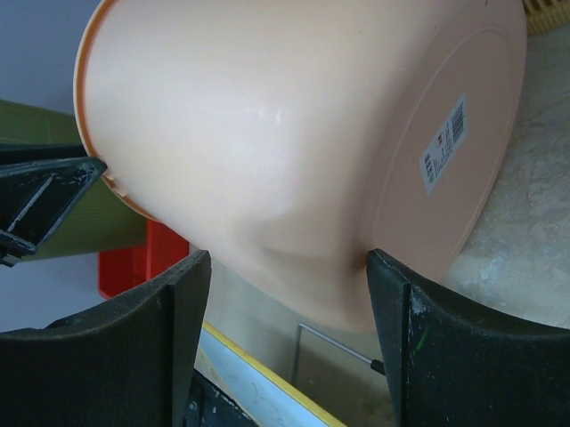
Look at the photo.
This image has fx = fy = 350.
Prompt: please estimate depth for the bucket @ (x=294, y=133)
Response: 0.129 m

Prompt: what depth is pixel (x=266, y=350) at
Response: 0.468 m

Prompt: Report the point-to-point distance between the bucket @ (x=294, y=133) and pixel (x=266, y=350).
Response: 0.400 m

Prompt: Compute the depth of pixel (x=291, y=360) in camera coordinates.
Response: 0.432 m

